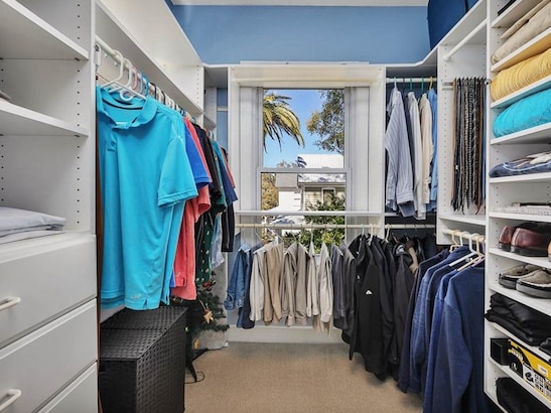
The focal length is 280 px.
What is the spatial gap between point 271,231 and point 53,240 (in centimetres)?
184

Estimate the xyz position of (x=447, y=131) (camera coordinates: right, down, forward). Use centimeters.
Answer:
(119, -52, 189)

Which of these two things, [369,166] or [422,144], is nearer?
[422,144]

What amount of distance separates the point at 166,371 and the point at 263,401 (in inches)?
27.8

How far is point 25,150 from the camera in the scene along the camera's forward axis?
3.27 feet

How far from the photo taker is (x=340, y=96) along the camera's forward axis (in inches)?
103

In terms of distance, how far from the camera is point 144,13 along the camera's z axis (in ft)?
5.64

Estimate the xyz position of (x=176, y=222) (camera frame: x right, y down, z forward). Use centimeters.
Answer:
(-40, 6, 117)

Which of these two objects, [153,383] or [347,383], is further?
[347,383]

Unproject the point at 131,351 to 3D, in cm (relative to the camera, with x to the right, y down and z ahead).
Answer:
(-59, 60, 119)

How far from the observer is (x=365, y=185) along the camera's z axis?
8.27 ft

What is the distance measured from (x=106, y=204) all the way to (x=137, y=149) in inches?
9.6

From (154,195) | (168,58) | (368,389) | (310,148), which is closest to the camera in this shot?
(154,195)

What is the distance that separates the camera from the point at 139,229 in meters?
1.11

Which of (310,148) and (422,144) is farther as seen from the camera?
(310,148)

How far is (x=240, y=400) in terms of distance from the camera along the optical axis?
1740 millimetres

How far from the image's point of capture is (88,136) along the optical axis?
100 centimetres

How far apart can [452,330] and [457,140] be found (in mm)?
1160

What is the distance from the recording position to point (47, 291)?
0.77m

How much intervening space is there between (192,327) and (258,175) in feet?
4.46

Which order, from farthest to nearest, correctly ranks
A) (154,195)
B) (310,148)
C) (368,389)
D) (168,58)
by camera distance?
(310,148)
(168,58)
(368,389)
(154,195)

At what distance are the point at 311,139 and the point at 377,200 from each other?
846mm

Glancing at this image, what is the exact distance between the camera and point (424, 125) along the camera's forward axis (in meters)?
2.03
